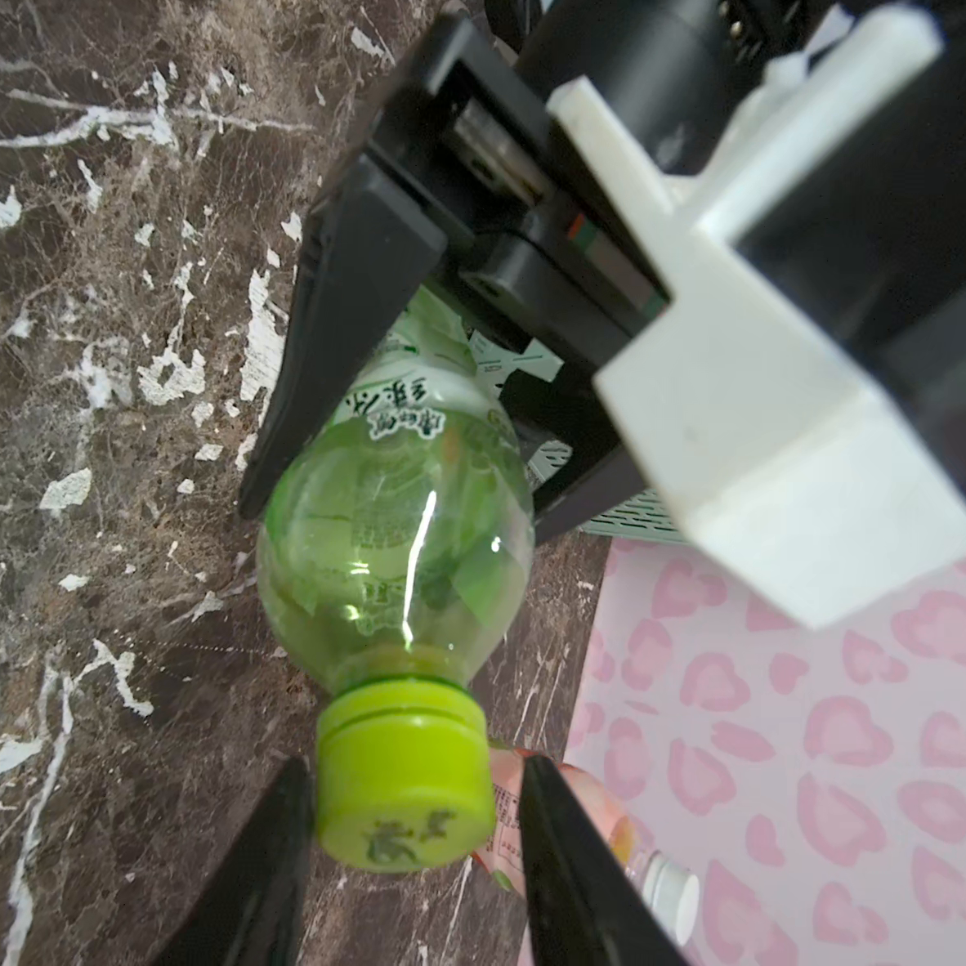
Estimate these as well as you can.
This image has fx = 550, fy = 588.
**Packing a shelf left to right in the order shown in the photo, does the yellow-green cap located at (407,814) go in before or after the white cap located at (668,889)?**
Before

**Which answer, right or left, is the mistaken side of the gripper where the white cap located at (668,889) sits in the camera view?**
Left

**If this were one lens of a stereo pair, which would show the smaller disparity between left and right images: the yellow-green cap located at (407,814) or the white cap located at (668,889)?**
The white cap

